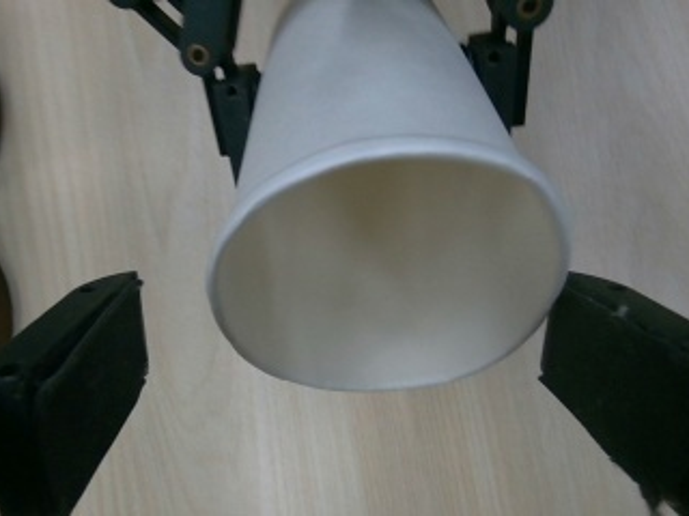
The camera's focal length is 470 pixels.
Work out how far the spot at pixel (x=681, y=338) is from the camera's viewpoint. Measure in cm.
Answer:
6.9 cm
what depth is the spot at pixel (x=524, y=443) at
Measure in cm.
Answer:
18.7 cm
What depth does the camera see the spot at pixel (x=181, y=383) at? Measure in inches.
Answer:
7.9 in
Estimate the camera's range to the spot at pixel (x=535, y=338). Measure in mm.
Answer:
188 mm
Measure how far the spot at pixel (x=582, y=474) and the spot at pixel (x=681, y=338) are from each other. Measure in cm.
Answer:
14.2 cm
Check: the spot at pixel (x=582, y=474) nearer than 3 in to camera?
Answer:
no
